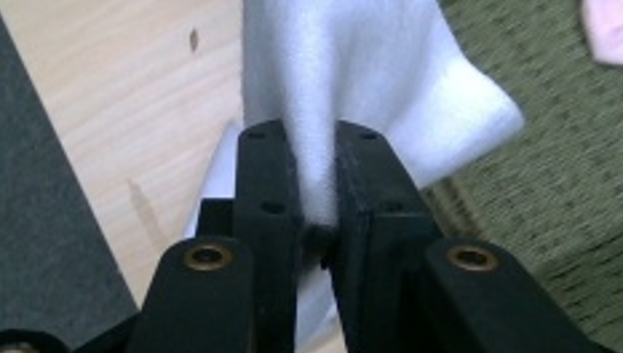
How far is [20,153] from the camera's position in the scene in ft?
3.386

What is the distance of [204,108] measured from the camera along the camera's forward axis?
0.377m

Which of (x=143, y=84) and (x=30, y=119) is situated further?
(x=30, y=119)

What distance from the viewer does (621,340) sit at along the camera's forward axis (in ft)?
1.044

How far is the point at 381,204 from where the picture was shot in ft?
0.284

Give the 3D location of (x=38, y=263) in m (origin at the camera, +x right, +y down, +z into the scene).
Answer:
(-0.487, 0.155, 0.999)

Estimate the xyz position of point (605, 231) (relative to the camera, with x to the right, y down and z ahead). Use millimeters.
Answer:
(170, 32, 350)

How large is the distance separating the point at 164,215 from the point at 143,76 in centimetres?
9.5

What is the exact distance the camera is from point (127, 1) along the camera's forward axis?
0.391 m

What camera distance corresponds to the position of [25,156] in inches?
40.59

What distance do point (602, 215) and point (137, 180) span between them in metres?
0.284

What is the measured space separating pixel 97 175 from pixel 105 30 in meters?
0.101

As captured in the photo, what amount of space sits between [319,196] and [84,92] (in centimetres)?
32.5

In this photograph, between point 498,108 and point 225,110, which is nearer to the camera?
point 498,108

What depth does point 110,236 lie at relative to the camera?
366 mm

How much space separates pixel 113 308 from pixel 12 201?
276mm

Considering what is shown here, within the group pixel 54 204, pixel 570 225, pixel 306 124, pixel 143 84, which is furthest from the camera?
pixel 54 204

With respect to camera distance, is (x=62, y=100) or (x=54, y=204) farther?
(x=54, y=204)

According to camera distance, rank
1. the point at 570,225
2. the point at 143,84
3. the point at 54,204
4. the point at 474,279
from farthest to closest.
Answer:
the point at 54,204 → the point at 143,84 → the point at 570,225 → the point at 474,279

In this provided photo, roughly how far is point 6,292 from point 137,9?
80.5 centimetres

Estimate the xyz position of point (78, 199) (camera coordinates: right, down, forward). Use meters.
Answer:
(-0.419, 0.041, 1.014)

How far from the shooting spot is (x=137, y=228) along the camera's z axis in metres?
0.366

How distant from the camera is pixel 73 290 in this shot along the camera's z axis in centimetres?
98.9
